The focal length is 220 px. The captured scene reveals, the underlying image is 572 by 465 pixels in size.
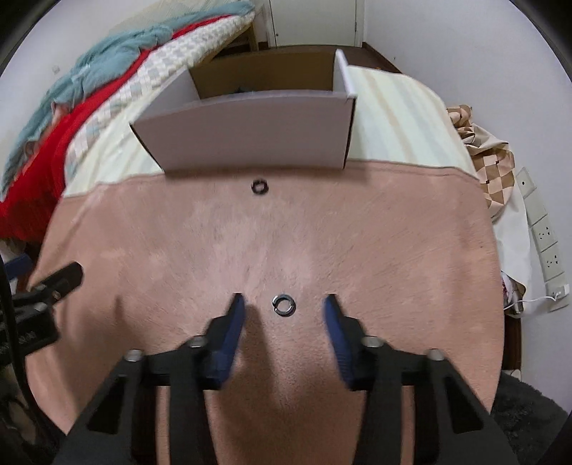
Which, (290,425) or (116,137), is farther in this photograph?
(116,137)

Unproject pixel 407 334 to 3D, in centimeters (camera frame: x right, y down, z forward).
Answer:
(7.7, 5.7, 11.5)

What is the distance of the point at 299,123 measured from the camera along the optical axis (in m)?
0.135

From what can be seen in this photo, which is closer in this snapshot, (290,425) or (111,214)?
(290,425)

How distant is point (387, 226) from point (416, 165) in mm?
81

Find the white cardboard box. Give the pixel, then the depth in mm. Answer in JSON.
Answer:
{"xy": [247, 132], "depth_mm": 145}

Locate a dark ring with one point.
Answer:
(282, 305)

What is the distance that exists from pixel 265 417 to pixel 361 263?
0.116 m

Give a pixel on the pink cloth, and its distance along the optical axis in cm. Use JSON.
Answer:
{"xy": [286, 243], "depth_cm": 14.9}

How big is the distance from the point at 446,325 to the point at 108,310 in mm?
261

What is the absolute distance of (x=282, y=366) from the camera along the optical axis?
0.115m

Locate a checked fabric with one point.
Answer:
[490,167]

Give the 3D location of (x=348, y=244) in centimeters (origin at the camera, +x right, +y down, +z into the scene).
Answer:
(4.3, 0.1, 14.4)

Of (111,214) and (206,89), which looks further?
(206,89)

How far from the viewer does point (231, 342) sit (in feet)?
0.275

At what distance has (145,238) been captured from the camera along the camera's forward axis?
0.162m

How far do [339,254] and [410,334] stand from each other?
0.235 ft

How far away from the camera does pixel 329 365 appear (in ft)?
0.372

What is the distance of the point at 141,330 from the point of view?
12.9cm

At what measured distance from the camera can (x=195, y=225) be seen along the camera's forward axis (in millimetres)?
162

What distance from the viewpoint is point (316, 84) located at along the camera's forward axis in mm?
197
